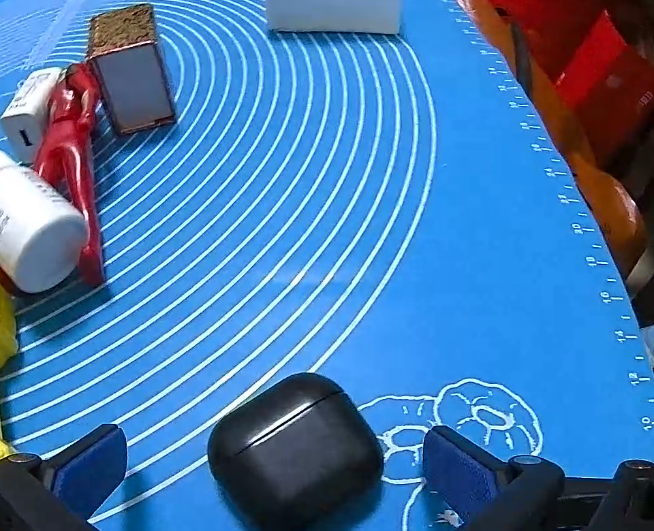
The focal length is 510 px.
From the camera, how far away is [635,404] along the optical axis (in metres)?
0.17

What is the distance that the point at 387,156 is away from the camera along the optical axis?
24.7 cm

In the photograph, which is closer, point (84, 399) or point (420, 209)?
point (84, 399)

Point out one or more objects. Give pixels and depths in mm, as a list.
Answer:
- black case (296, 453): 137 mm
- blue mat (353, 176): 238 mm

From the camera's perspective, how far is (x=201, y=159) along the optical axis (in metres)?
0.24

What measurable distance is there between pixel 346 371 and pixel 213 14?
302 mm

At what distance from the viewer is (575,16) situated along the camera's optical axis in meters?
0.82

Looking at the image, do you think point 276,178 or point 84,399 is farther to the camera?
point 276,178

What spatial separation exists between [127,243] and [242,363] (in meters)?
0.08

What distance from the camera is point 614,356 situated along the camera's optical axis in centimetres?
18.3

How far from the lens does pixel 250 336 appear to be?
0.18 meters

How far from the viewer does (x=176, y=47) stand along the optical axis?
12.51 inches

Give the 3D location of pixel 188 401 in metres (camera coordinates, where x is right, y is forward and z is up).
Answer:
(-0.048, 0.168, -0.048)

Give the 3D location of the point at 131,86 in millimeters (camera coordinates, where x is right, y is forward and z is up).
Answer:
(-98, 236, 94)

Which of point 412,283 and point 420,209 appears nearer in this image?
point 412,283

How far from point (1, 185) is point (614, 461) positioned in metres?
0.26

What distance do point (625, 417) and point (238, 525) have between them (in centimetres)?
15.0

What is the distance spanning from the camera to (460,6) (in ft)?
1.21
